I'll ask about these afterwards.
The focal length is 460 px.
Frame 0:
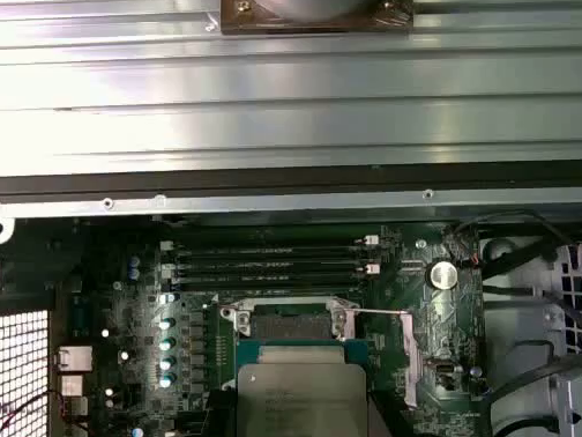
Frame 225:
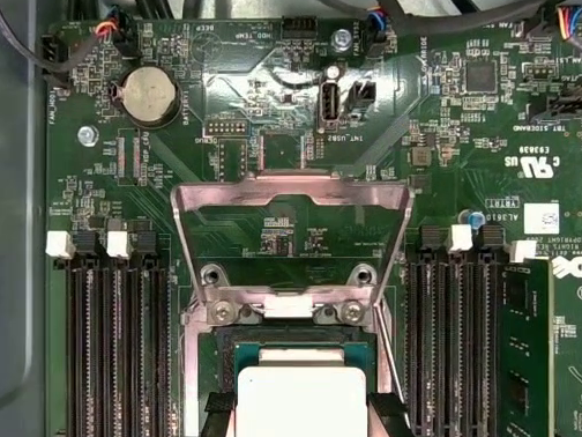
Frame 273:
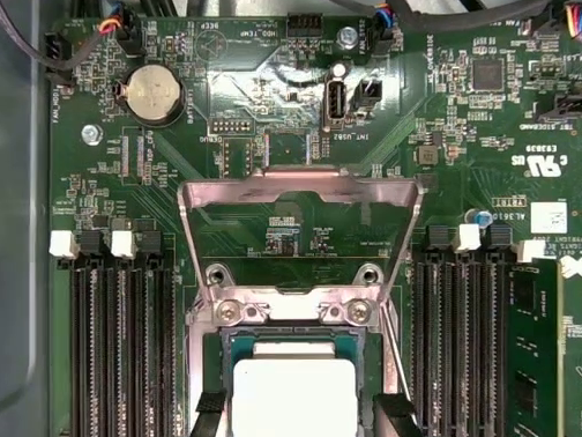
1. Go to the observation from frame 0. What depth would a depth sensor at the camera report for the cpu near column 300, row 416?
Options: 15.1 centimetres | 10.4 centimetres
15.1 centimetres
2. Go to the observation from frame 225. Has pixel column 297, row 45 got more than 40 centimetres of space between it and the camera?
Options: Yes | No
No
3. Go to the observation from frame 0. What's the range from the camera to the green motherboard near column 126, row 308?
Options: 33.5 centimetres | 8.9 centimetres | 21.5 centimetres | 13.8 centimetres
33.5 centimetres
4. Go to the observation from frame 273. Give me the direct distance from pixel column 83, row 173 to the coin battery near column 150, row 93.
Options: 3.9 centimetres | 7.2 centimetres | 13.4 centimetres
3.9 centimetres
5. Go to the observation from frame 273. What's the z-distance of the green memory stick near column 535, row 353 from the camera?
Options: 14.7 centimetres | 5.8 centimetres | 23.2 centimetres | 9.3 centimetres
14.7 centimetres
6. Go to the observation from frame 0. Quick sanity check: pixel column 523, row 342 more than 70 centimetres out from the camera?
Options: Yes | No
No
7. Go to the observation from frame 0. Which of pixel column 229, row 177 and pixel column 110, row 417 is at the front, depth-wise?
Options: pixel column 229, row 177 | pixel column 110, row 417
pixel column 229, row 177
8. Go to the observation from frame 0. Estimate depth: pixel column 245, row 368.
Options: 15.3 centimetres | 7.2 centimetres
15.3 centimetres
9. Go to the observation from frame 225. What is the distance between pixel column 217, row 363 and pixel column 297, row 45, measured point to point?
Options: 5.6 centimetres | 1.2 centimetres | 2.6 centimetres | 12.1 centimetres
12.1 centimetres
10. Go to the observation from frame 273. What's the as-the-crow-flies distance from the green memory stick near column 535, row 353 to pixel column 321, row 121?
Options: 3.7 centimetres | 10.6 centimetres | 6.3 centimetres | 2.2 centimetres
10.6 centimetres
